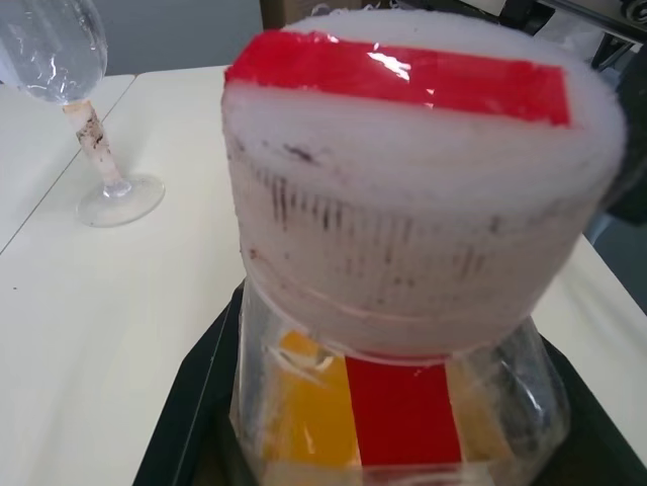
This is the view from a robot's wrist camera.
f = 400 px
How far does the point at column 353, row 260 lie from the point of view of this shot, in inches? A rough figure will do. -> Looks like 3 inches.
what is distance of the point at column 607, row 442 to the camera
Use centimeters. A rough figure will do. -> Depth: 6 centimeters.
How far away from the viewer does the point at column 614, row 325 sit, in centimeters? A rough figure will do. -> The depth is 22 centimeters.
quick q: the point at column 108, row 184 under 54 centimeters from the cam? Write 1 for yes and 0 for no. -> 1
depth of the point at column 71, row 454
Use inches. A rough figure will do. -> The camera is 7 inches from the point at column 71, row 454.
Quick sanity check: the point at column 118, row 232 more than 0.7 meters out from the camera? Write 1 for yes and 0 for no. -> 0
